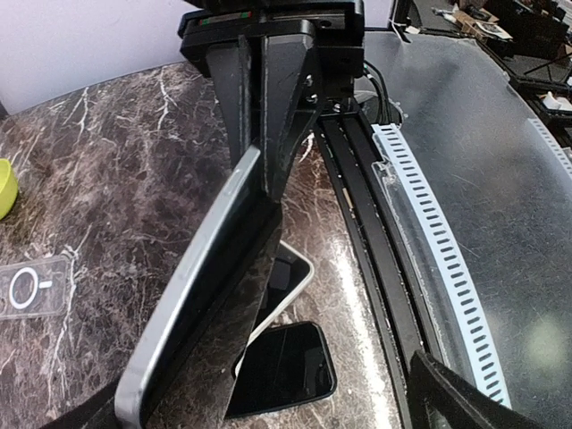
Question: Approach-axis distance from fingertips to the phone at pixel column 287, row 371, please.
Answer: Approx. 11 centimeters

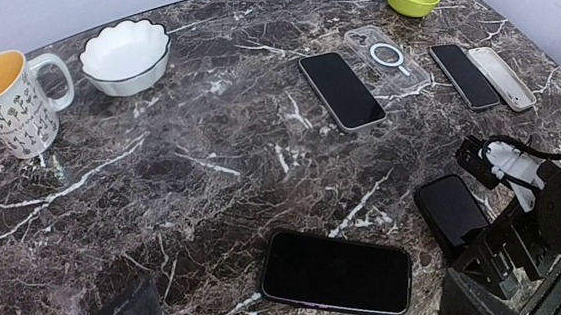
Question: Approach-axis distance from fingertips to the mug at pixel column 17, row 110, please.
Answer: Approx. 22 centimeters

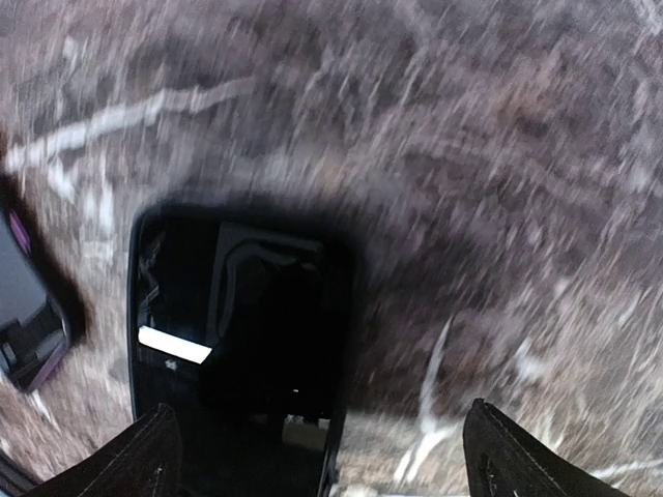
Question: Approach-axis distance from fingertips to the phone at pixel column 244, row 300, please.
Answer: Approx. 3 centimeters

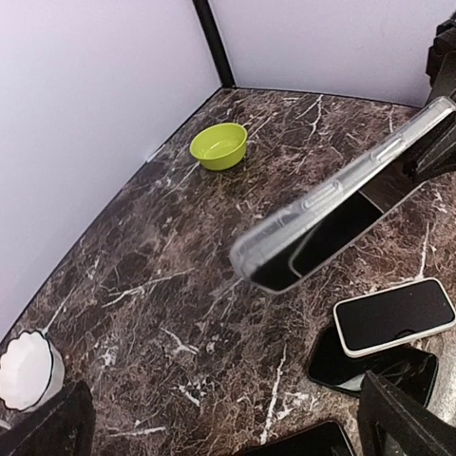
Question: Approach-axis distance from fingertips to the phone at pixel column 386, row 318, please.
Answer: Approx. 21 centimeters

